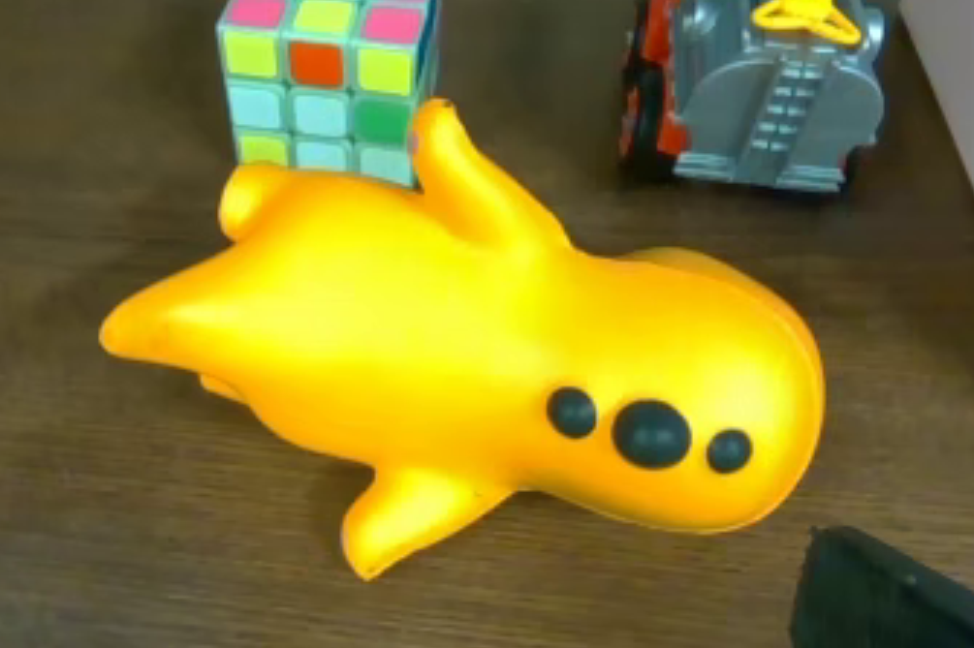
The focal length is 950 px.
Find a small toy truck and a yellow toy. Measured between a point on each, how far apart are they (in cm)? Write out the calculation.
Small toy truck: at (757, 33), depth ≈ 22.8 cm
Yellow toy: at (487, 361), depth ≈ 18.7 cm
Gap across the image ≈ 10.3 cm
Depth gap = 22.8 − 18.7 = 4.1 cm
Distance = √(gap across the image² + depth gap²) = √(10.3² + 4.1²) = 11.1 cm
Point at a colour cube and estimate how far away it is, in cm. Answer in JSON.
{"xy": [332, 10], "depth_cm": 25.9}
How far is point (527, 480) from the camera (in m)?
0.195
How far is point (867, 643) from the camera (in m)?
0.083
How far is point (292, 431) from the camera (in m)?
0.211
